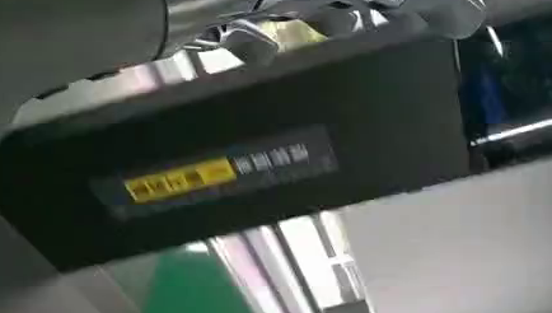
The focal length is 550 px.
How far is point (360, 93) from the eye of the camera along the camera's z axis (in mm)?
413

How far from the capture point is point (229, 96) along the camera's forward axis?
42.3 centimetres

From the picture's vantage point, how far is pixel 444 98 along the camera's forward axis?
1.345 ft

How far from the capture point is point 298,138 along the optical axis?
0.44m

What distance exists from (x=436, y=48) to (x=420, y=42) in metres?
0.01

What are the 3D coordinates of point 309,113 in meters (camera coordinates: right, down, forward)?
(0.027, -0.033, 0.427)

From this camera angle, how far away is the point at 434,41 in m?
0.38

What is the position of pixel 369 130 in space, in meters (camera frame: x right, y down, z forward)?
(0.076, -0.021, 0.434)

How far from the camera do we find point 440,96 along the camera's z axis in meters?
0.41

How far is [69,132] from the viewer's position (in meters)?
0.46

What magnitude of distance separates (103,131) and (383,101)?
0.733 ft

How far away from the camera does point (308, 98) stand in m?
0.42

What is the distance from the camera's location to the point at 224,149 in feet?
1.49

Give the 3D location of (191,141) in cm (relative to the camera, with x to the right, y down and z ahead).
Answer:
(-6.7, -1.2, 45.2)

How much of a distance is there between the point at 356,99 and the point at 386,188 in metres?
0.10
